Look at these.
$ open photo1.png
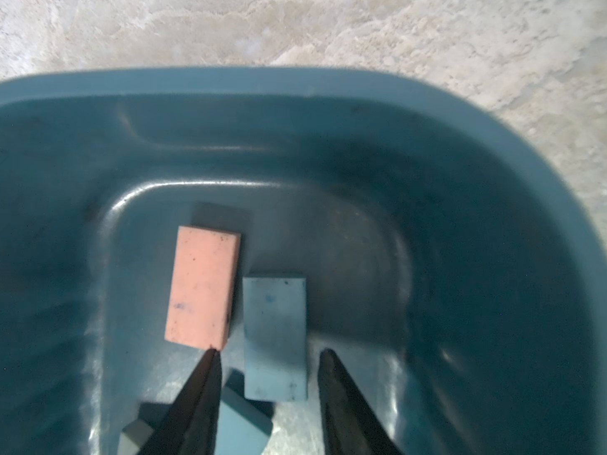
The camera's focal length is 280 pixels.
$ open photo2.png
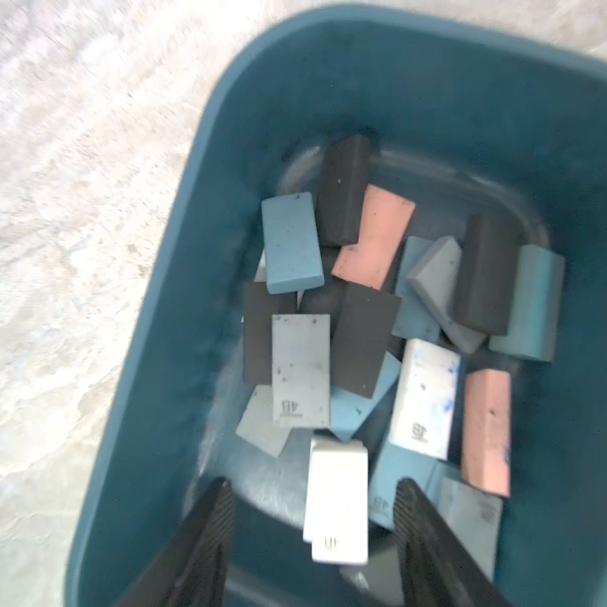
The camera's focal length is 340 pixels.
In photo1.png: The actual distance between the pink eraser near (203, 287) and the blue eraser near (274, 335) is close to 3.3 cm.
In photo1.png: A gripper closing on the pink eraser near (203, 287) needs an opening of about 2.5 cm.
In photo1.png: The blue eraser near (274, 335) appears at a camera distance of 10.9 cm.
